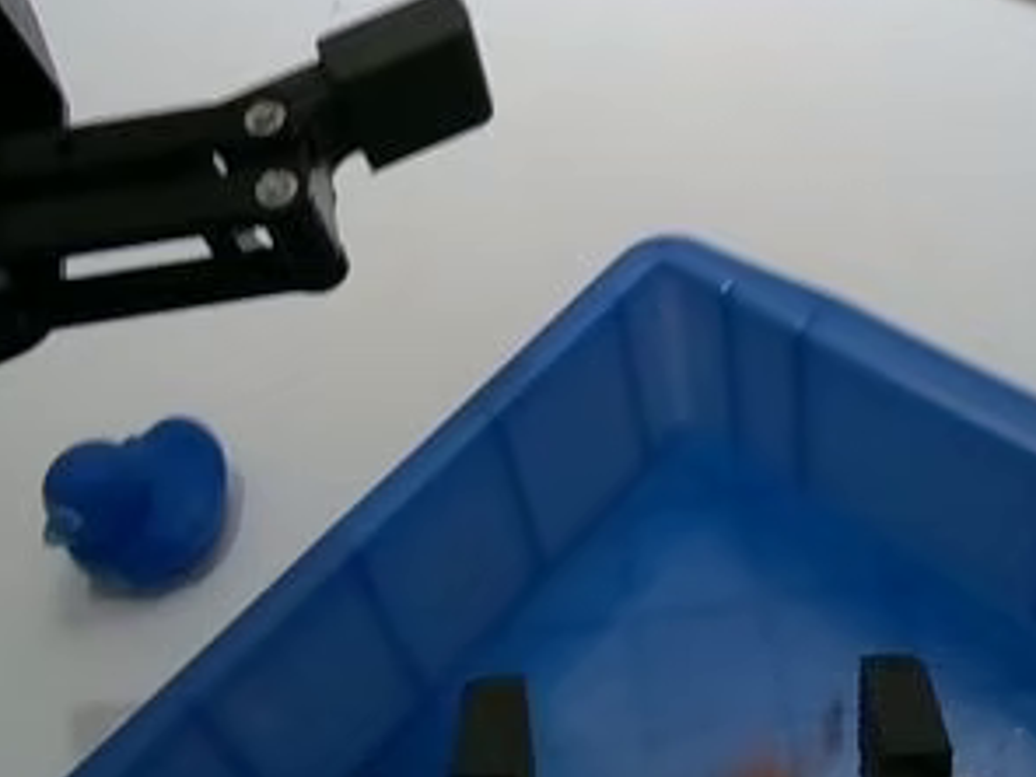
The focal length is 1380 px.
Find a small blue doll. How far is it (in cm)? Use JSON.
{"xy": [141, 509], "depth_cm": 37.9}
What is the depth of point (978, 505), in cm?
33.6
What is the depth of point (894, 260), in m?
0.452
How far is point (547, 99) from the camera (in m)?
0.520
